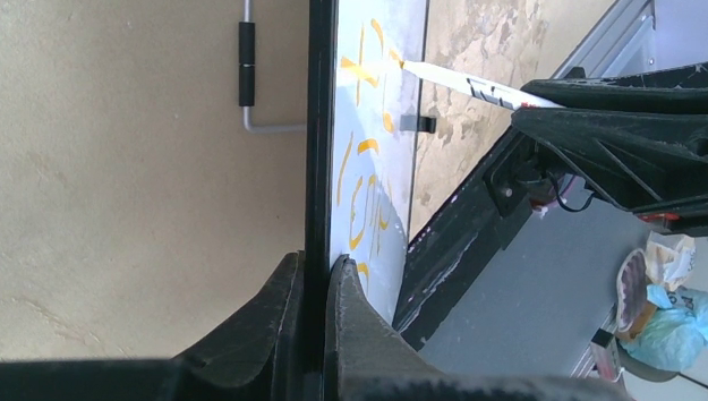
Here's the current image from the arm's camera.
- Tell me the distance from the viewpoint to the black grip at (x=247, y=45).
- It's 31.1 cm away.
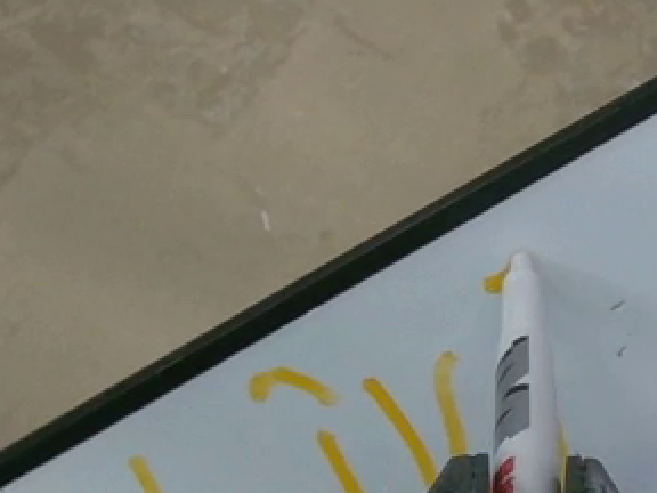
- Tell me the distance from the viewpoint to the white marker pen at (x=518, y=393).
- It's 14.6 cm away.
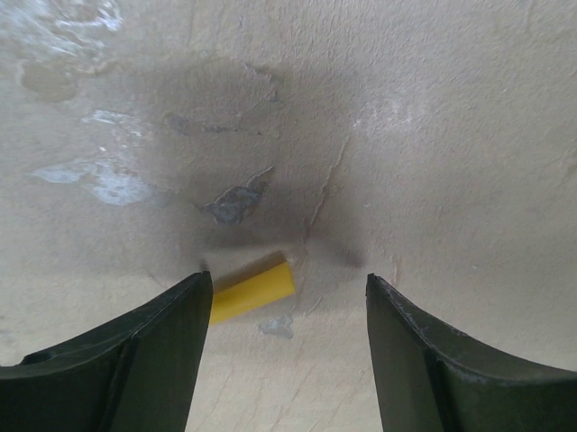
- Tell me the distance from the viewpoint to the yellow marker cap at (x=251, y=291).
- It's 15.1 cm away.
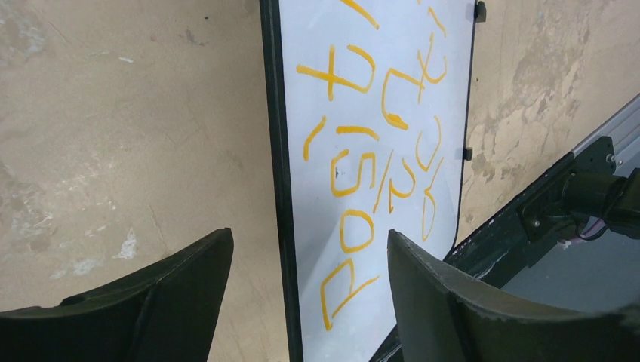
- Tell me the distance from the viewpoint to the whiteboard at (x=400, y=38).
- It's 19.7 cm away.
